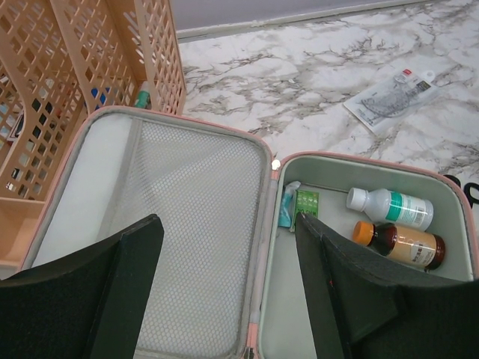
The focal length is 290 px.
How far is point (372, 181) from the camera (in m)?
0.381
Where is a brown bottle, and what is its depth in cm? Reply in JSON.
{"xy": [408, 246], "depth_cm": 34.8}
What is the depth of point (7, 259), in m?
0.340
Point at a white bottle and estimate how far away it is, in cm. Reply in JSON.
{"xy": [383, 205], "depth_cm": 37.1}
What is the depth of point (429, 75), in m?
0.539
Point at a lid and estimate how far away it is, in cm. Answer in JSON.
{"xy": [363, 232], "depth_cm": 36.3}
